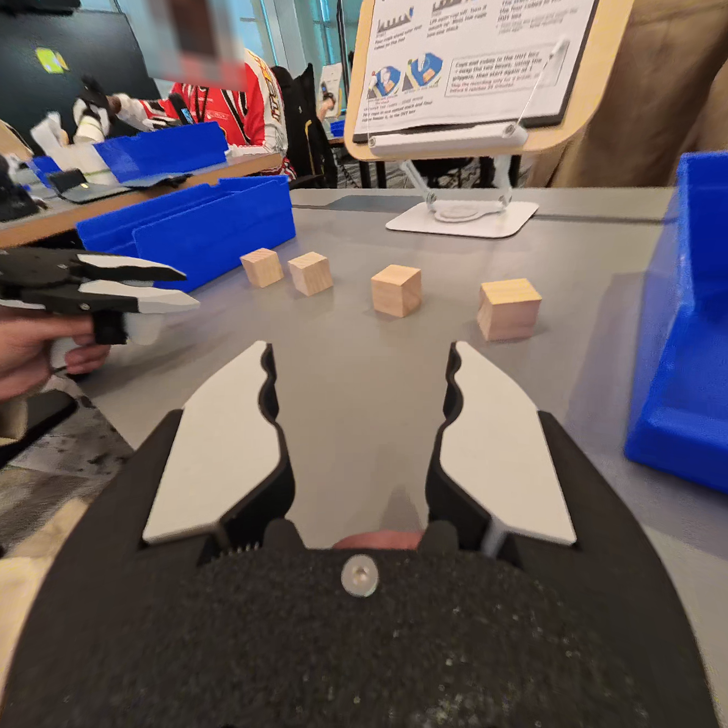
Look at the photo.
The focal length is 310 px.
[INFO] the spot at pixel (112,348) to the spot at pixel (378,366) depth separation: 0.095 m
[INFO] spatial distance the instruction board near (472,70) to the cube near (396,291): 0.304 m
[INFO] closer: the cube near (396,291) or the instruction board near (472,70): The cube
[INFO] the spot at pixel (187,146) camera range: 0.879 m
[INFO] Euclidean the spot at pixel (378,366)–the spot at pixel (187,146): 1.015 m
[INFO] the spot at pixel (335,199) or the spot at pixel (485,85) in front: The spot at pixel (485,85)
